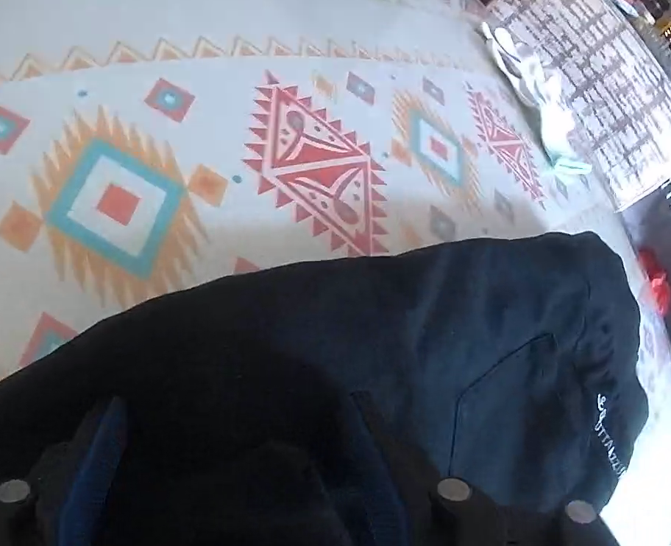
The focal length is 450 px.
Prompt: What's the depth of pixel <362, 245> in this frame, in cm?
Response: Approximately 19.6 cm.

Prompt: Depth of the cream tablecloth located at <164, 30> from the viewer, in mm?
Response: Approximately 187 mm.

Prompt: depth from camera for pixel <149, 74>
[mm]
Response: Approximately 172 mm.

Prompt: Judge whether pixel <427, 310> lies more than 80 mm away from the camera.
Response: Yes.

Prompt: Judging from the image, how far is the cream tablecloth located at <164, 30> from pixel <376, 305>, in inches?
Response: Approximately 6.4 in.

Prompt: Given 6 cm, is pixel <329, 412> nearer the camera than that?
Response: No.

